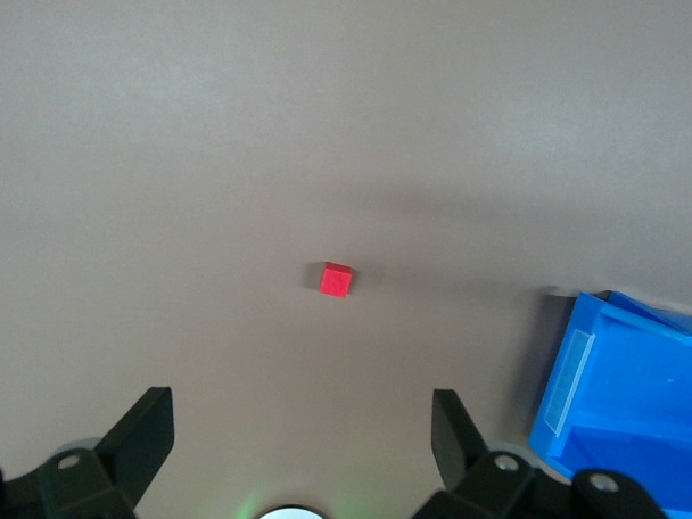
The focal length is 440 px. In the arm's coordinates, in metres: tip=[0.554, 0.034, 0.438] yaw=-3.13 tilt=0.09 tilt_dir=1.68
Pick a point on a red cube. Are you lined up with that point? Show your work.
Red cube: at (336, 274)
Spot straight below the gripper: (321, 240)
Error right in the image ≈ 0.021 m
Error up in the image ≈ -0.043 m
Image right, in the arm's axes = (cos(yaw), sin(yaw)) = (cos(-3.13), sin(-3.13)) = (-1.000, -0.012)
Image up, in the arm's axes = (-sin(yaw), cos(yaw)) = (0.012, -1.000)
Move = error right * image right + error up * image up = 0.021 * (-1.000, -0.012) + (-0.043) * (0.012, -1.000) = (-0.022, 0.043) m
Target = tip + move = (0.554, 0.034) + (-0.022, 0.043) = (0.532, 0.077) m
Length of the move = sqrt((-0.022)^2 + 0.043^2) = 0.048 m
Lined up (within 0.02 m)? 0.048 >= 0.02, so no
